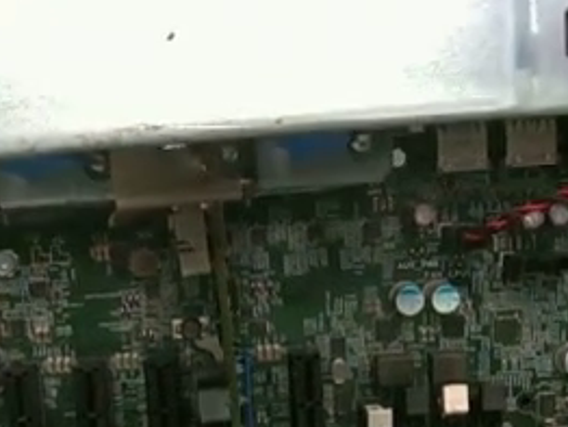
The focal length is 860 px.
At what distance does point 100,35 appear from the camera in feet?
0.30

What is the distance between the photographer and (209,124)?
0.311ft

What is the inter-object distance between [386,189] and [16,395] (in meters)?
0.12

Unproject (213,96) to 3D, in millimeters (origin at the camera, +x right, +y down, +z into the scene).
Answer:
(-8, -12, 94)

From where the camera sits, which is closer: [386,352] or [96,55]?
[96,55]

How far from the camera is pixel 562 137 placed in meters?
0.24

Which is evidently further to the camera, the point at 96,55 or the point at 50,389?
the point at 50,389

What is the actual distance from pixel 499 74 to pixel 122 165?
0.200 ft

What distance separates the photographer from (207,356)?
9.55 inches

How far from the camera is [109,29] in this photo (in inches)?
3.64

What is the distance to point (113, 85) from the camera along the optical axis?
3.67 inches

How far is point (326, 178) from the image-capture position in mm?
137

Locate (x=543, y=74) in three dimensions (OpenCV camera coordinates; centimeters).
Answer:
(2.7, -1.4, 9.7)

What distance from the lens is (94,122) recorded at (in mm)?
93

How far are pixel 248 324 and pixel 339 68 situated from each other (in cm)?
15.7

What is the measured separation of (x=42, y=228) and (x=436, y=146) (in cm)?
11.1

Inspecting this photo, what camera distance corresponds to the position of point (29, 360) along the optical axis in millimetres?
239

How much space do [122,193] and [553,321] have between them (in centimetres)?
15.6

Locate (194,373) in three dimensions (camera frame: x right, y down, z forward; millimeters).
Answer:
(-26, 46, 241)
